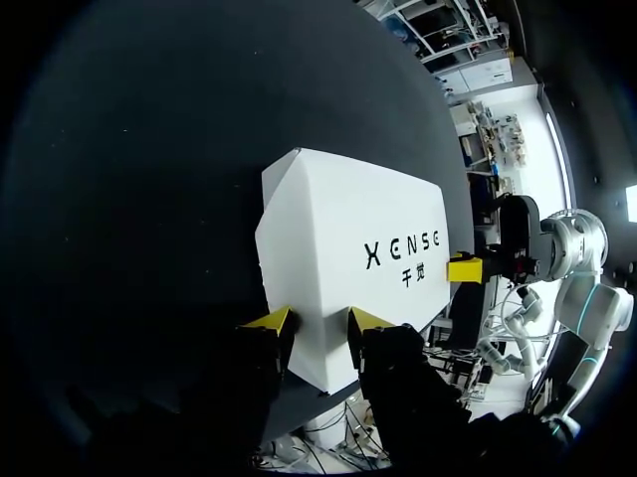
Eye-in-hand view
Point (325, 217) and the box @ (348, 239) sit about 0.018 meters from each other.
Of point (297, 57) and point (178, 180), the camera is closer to point (178, 180).
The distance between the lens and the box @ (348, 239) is 0.112 meters.
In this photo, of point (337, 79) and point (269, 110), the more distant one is point (337, 79).
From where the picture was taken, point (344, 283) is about 0.108 meters away.
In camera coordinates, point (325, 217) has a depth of 0.106 meters.
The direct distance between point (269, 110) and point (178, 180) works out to 0.081 meters.
